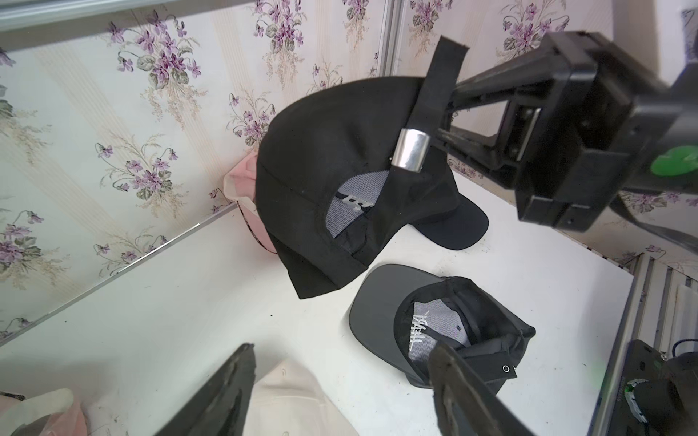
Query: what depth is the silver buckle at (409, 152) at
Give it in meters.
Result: 0.143 meters
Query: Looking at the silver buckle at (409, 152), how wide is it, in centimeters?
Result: 1.8 centimeters
